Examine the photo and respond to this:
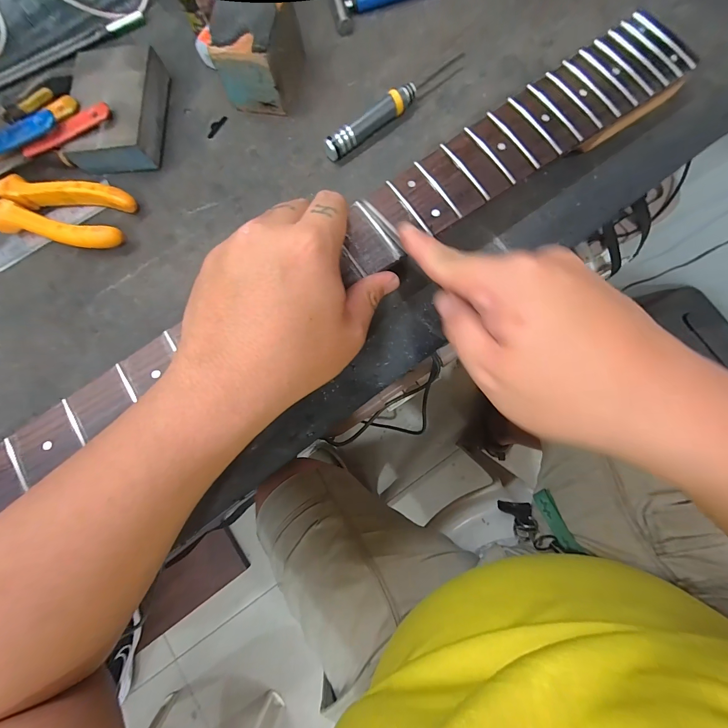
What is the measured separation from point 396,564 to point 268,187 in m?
0.441

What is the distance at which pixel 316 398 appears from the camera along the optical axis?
0.804ft

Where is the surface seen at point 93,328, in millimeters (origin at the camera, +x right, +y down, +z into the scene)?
(-222, -29, 264)

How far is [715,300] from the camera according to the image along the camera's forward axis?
71.8 centimetres

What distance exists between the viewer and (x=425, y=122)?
0.275 metres

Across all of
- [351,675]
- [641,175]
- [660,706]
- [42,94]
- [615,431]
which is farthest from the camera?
[351,675]

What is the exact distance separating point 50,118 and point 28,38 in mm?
143

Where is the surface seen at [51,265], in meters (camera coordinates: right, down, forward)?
(-0.265, -0.083, 0.272)

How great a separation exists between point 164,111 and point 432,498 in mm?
985

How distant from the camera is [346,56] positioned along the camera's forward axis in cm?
29.2

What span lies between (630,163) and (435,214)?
176mm

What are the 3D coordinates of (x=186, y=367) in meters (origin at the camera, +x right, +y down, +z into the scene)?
(-0.092, 0.002, 0.168)

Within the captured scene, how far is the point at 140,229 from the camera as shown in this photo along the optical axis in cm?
27.7

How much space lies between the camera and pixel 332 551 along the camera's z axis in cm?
39.9

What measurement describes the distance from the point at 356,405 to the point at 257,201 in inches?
7.61

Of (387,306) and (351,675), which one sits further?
(351,675)

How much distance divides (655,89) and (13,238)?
53.6 cm

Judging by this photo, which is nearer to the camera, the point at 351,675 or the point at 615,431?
the point at 615,431

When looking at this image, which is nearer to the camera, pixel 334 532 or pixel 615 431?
pixel 615 431

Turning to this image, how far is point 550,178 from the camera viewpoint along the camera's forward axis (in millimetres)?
262

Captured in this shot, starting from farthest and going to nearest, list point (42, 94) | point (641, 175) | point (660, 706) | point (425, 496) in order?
point (425, 496)
point (42, 94)
point (641, 175)
point (660, 706)

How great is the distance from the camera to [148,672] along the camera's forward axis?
92.1cm

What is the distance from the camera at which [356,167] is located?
0.273m
